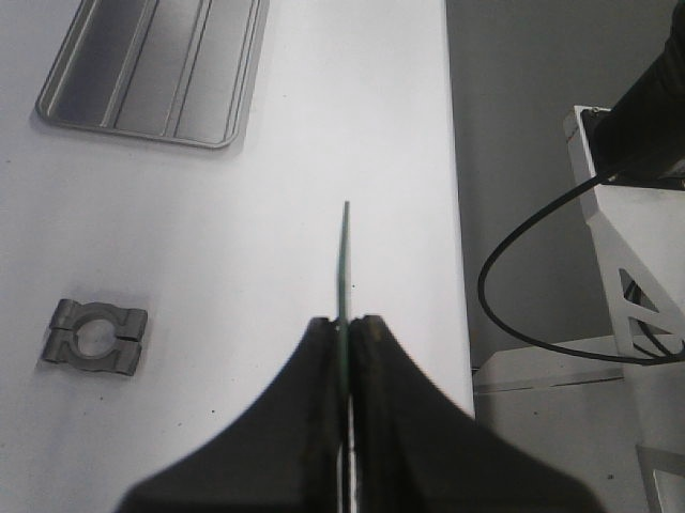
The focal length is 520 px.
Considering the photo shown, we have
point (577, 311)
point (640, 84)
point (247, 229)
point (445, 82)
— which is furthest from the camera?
point (577, 311)

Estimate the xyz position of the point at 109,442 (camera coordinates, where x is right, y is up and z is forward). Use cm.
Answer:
(-13.2, -11.9, 30.0)

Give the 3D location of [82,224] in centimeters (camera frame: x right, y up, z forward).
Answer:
(-17.6, 0.5, 35.8)

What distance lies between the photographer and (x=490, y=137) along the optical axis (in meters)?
1.247

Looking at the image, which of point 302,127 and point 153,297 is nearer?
point 153,297

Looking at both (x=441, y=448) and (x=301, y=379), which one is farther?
(x=301, y=379)

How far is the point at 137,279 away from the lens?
1.136 feet

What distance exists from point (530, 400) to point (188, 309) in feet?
1.862

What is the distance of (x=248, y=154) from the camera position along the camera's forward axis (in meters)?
0.406

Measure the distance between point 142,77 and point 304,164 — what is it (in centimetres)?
14.7

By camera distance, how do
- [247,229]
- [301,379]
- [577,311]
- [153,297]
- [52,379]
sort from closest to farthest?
[301,379] → [52,379] → [153,297] → [247,229] → [577,311]

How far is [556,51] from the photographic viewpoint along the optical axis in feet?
4.620

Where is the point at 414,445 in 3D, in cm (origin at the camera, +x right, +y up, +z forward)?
(0.9, -2.7, 6.8)

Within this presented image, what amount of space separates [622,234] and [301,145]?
0.268 meters

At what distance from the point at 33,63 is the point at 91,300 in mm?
208

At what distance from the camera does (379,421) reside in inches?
3.20

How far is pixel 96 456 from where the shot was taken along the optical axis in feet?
0.970

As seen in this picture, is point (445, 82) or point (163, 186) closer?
point (163, 186)

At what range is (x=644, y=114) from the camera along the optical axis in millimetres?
408

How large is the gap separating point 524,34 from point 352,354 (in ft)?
4.951

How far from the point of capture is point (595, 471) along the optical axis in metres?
0.598

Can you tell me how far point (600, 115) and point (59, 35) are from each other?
0.473 metres

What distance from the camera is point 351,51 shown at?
1.556 feet
